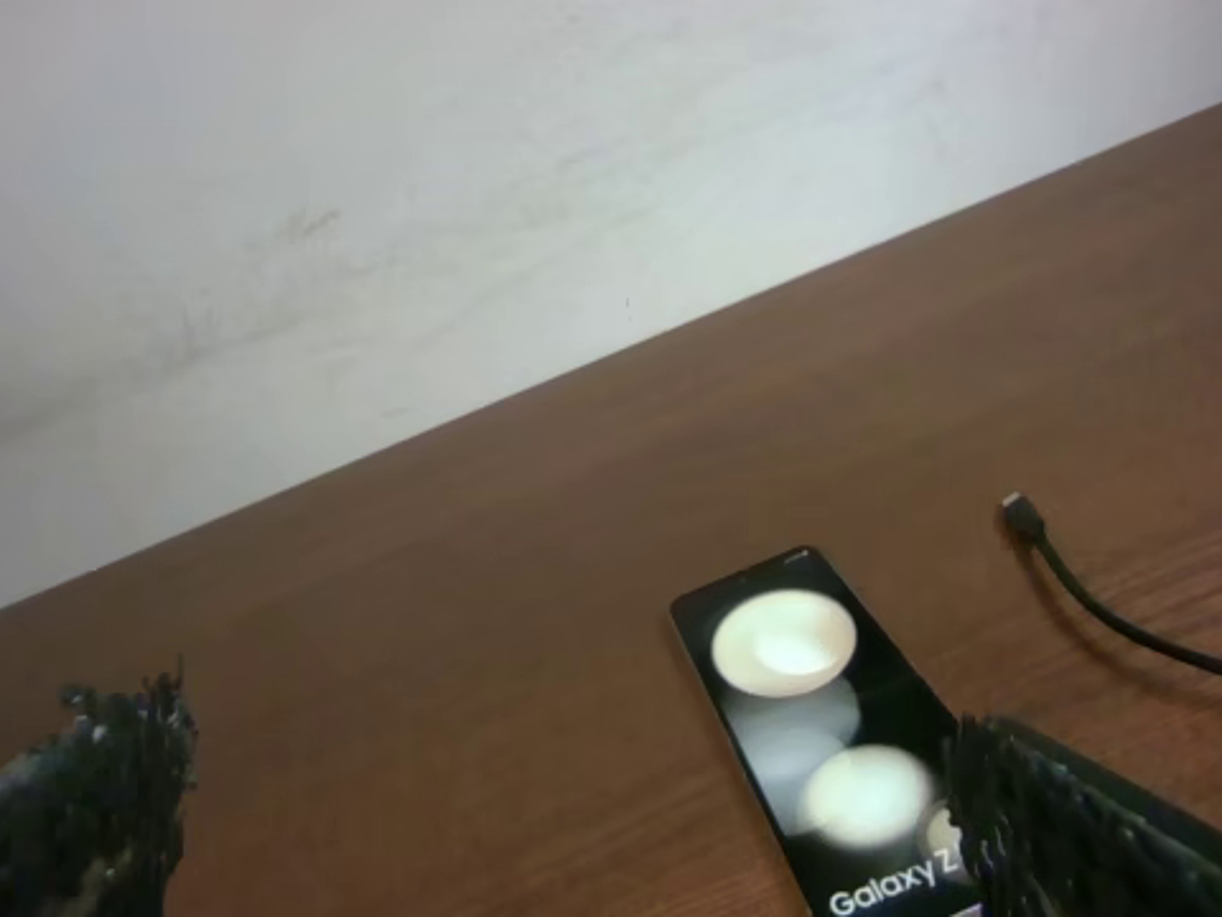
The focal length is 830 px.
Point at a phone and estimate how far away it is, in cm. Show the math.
Location: (836, 722)
Edge pixels: (753, 791), (938, 701)
Apparent size = sqrt((938 - 753)^2 + (791 - 701)^2) = 206 px
Real size ≈ 7.1 cm
Depth = focal length * real size / apparent size = 830 * 7.1 / 206 = 28.6 cm
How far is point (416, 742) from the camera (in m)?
0.358
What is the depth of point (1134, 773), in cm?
24.4
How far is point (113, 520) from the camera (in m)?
0.611
